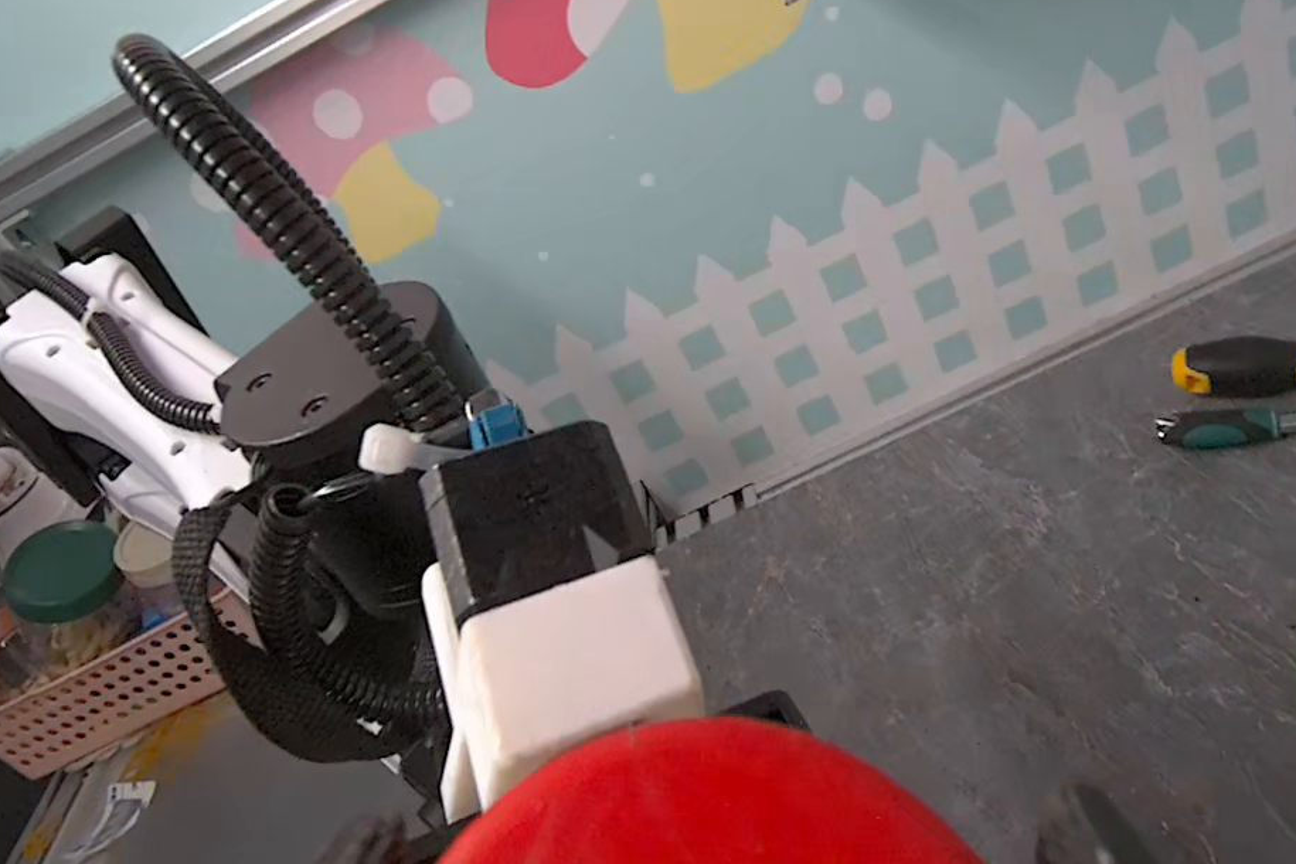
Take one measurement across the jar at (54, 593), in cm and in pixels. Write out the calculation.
Physical span ≈ 10.8 cm
Edge pixels: (36, 533), (76, 666)
Apparent span = sqrt((76 - 36)^2 + (666 - 533)^2) = 139 px
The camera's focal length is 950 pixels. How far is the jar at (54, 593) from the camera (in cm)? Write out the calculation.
Depth = focal length * physical span / apparent span = 950 * 10.8 / 139 = 73.8 cm
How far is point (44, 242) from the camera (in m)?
0.652
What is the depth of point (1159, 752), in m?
0.444
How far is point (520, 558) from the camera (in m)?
0.144
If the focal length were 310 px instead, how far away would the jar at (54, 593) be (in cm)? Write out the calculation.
Depth = focal length * physical span / apparent span = 310 * 10.8 / 139 = 24.1 cm
